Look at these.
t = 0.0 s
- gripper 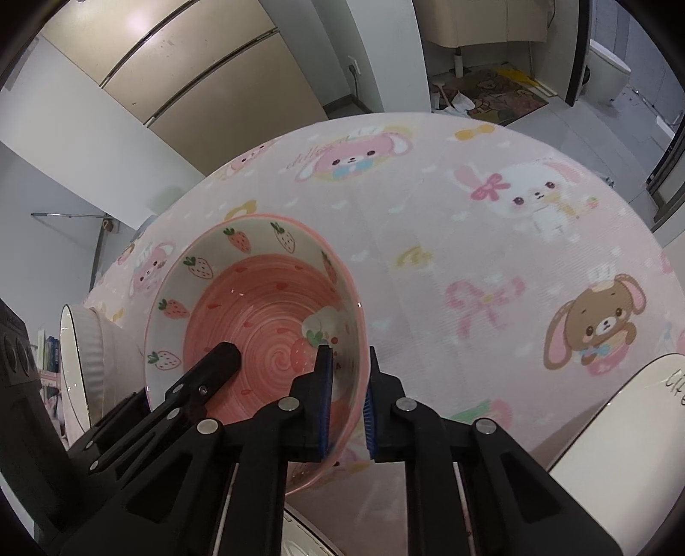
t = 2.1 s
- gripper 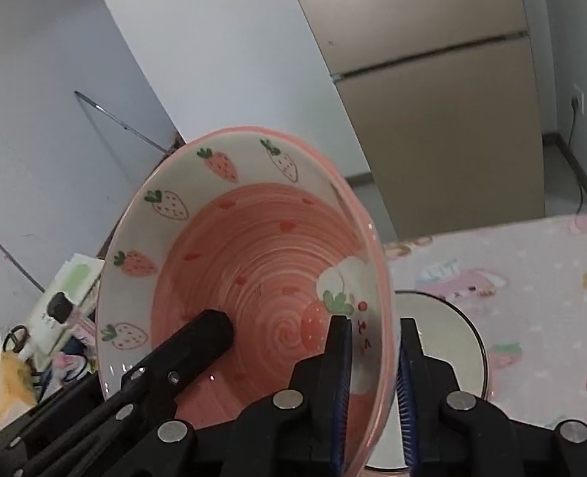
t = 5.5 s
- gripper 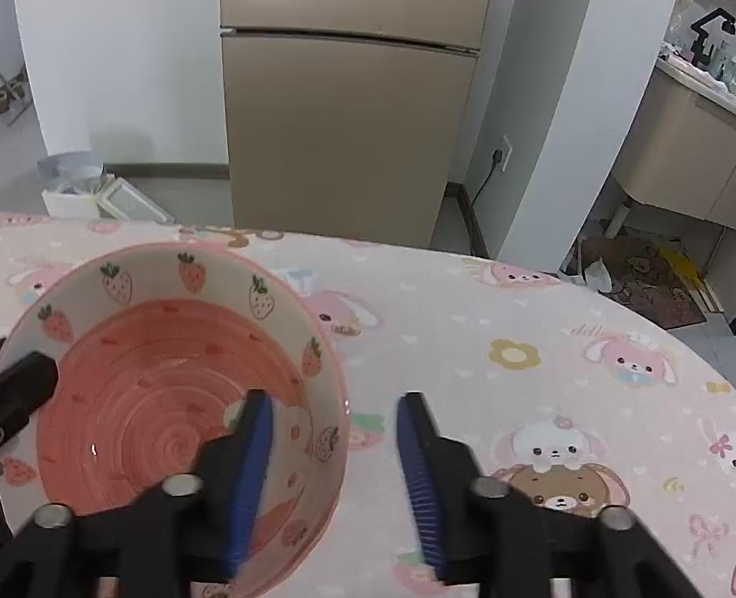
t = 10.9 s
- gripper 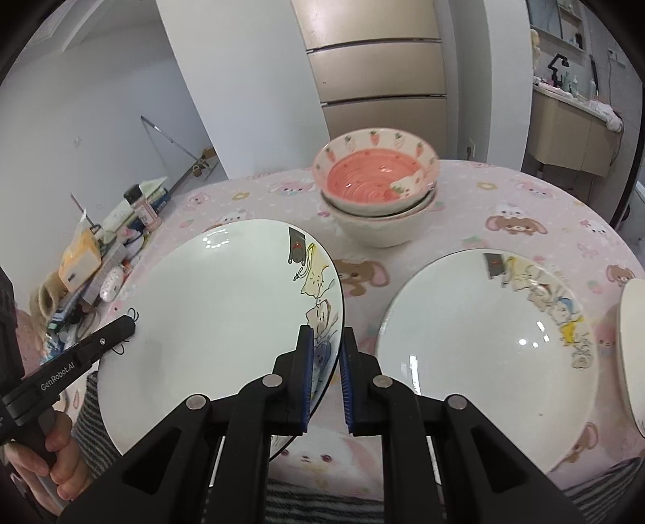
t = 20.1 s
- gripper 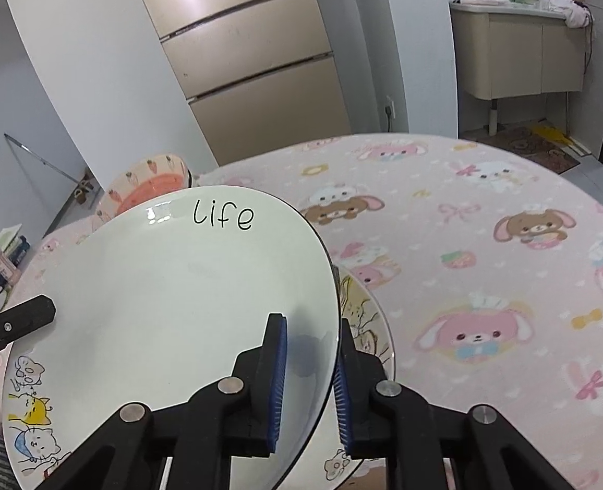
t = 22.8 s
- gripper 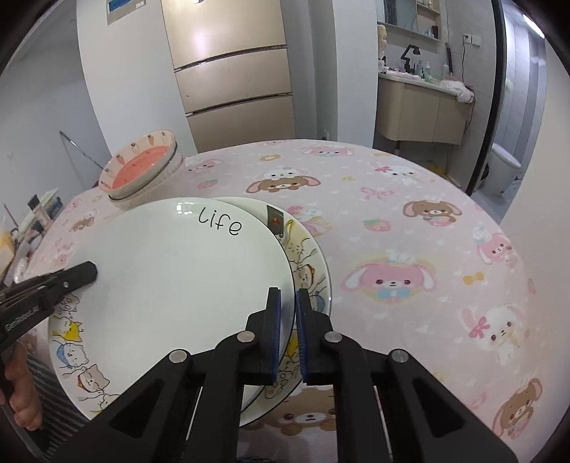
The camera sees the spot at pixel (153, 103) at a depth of 113.9 cm.
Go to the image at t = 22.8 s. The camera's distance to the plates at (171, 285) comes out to 17.1 cm.
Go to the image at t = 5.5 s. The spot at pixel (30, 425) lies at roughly 11.5 cm from the camera.
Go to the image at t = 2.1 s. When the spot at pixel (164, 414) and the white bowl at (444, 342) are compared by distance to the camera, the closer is the spot at pixel (164, 414).
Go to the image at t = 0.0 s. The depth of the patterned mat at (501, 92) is 98.5 cm.
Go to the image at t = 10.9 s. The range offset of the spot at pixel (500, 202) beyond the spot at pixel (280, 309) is 10.8 cm.
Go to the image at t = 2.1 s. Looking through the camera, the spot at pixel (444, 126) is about 91.0 cm away.
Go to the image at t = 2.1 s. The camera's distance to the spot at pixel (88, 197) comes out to 257.5 cm.
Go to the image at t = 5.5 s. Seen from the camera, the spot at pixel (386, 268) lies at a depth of 30.2 cm.
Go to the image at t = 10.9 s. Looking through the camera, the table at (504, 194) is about 28.3 cm away.
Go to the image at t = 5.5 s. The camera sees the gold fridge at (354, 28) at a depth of 72.8 cm.
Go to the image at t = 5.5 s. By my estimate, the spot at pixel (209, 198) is 148.5 cm from the camera.
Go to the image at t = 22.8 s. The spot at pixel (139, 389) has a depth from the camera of 4.5 cm.
